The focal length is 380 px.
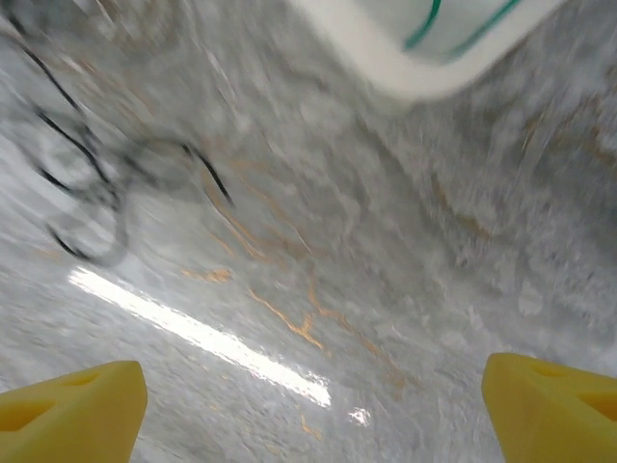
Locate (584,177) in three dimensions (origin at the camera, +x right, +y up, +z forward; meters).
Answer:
(0.120, 0.024, 0.163)

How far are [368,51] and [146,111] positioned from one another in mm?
104

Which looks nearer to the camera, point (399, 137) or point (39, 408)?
point (39, 408)

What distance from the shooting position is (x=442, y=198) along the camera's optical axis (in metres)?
0.167

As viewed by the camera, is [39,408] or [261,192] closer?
[39,408]

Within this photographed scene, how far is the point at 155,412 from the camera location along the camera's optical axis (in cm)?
18.5

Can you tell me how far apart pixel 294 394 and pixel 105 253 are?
0.113 m

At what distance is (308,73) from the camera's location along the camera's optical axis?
166 millimetres

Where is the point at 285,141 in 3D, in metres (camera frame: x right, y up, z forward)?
(-0.011, 0.041, 0.169)

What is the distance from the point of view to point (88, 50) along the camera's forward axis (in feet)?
0.562

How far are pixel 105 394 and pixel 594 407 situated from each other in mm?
97

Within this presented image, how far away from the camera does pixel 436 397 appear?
175 mm

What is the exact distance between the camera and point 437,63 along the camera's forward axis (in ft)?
0.524

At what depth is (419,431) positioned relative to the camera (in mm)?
177

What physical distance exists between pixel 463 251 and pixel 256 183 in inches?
3.86

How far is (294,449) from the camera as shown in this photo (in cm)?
18.2

